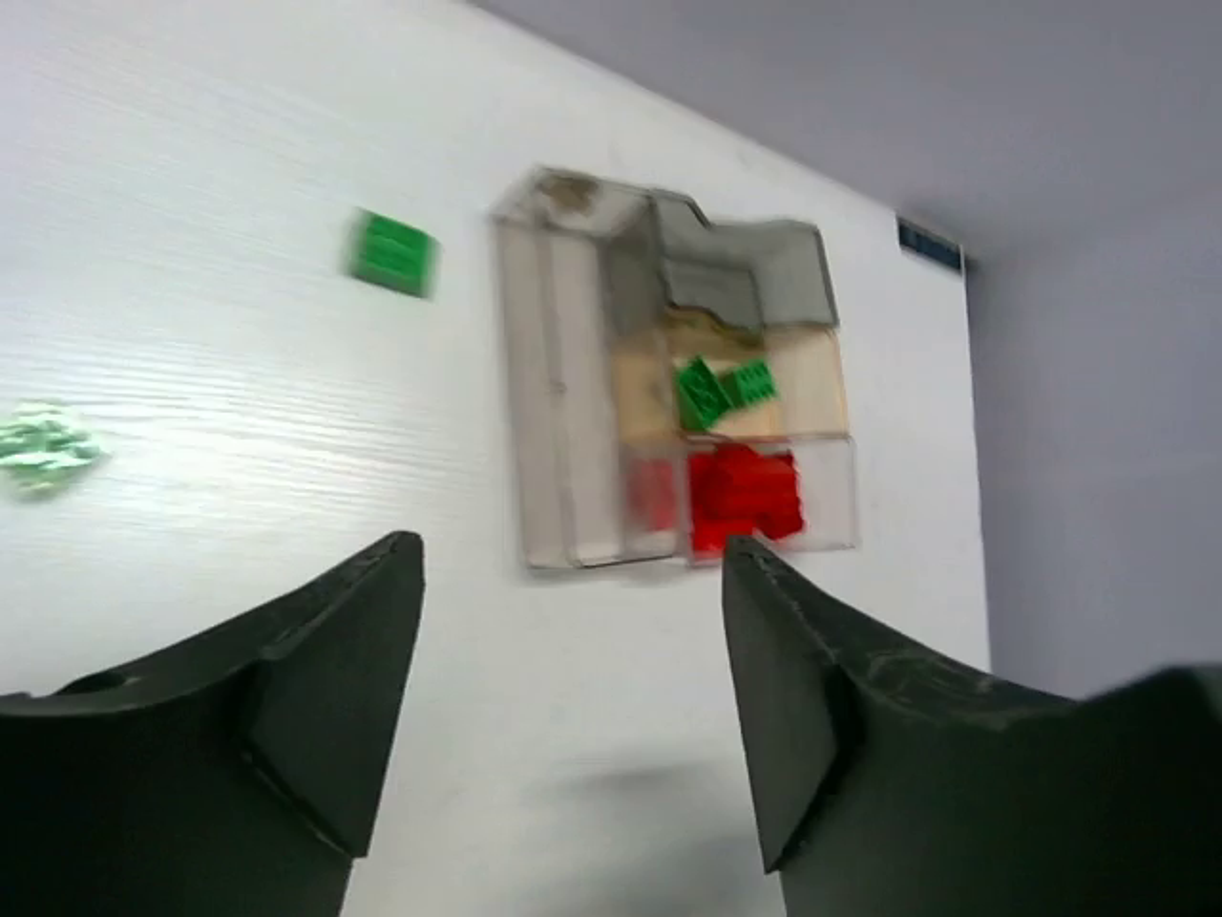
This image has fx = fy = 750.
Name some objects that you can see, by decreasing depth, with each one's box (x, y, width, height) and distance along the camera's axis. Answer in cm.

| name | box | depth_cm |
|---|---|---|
| green block | [718, 359, 59, 50] | 54.8 |
| green block | [676, 357, 55, 75] | 51.8 |
| clear plastic box | [495, 170, 362, 399] | 51.0 |
| red object | [687, 443, 117, 113] | 49.5 |
| red object | [628, 458, 50, 73] | 47.4 |
| green block | [349, 212, 88, 86] | 41.0 |
| crumpled green wrapper | [0, 401, 107, 96] | 33.0 |

